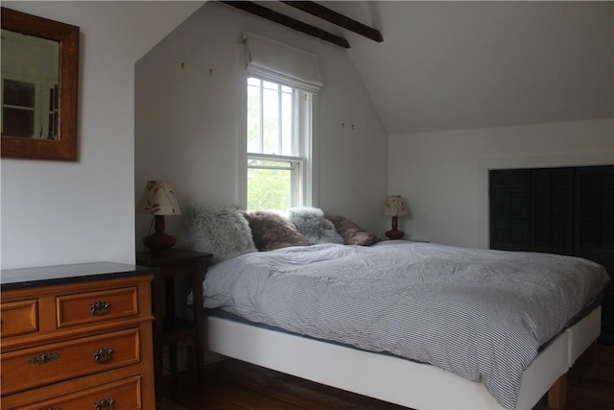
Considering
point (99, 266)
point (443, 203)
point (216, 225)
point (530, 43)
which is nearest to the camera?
point (99, 266)

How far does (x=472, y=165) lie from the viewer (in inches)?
211

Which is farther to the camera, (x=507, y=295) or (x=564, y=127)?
(x=564, y=127)

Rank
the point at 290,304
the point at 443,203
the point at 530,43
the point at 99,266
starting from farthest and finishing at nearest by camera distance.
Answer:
the point at 443,203 > the point at 530,43 > the point at 290,304 > the point at 99,266

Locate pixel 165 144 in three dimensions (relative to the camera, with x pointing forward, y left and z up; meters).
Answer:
(3.51, 0.99, 0.42)

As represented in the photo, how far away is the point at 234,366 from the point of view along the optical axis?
3.68m

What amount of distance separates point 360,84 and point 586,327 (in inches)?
130

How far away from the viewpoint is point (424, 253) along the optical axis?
3.74 meters

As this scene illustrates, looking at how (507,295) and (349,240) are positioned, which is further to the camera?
(349,240)

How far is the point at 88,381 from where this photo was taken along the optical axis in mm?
2035

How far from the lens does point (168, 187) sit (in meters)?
3.17

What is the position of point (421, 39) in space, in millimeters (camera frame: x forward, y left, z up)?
(4715, -1074, 1546)

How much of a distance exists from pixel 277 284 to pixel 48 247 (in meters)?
1.20

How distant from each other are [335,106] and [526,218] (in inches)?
88.0

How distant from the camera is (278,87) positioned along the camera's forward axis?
4.49 meters

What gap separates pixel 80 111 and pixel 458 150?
412 cm

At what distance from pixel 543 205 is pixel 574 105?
997 mm

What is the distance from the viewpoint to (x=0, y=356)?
1.78 metres

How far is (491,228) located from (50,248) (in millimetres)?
4344

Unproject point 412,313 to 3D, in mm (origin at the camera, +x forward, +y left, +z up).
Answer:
(2354, -491, -507)

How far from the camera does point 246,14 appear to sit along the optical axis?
4141 mm

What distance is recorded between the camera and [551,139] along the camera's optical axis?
493 cm
